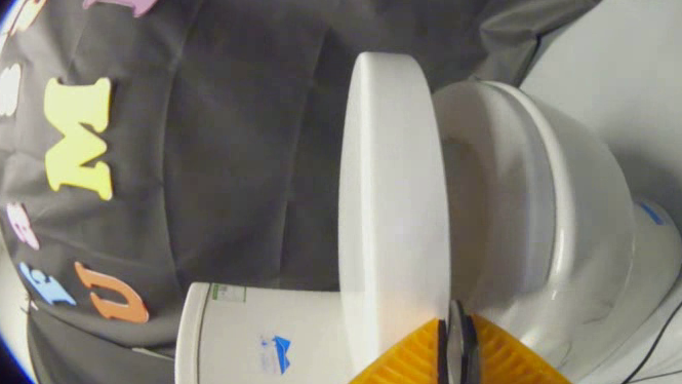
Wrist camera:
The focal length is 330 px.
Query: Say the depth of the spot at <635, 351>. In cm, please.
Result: 29.6 cm.
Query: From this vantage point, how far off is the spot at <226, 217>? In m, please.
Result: 1.045 m.
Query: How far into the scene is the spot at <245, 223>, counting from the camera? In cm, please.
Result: 107.1 cm.
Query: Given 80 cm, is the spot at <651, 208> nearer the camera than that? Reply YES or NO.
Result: YES.
